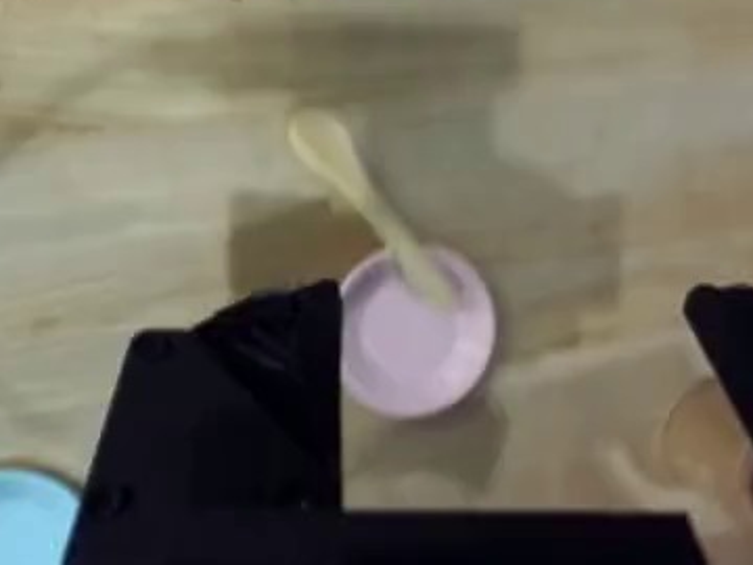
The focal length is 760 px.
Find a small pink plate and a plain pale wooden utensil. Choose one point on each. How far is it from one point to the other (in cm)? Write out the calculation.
Small pink plate: at (419, 348), depth ≈ 36.2 cm
Plain pale wooden utensil: at (316, 132), depth ≈ 35.6 cm
Difference across the image ≈ 11.3 cm
Depth difference = 36.2 - 35.6 = 0.6 cm
Distance = √(difference across the image² + depth difference²) = √(11.3² + 0.6²) = 11.3 cm
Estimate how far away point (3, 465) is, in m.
0.35
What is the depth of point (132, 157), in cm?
34.7
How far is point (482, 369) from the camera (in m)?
0.36
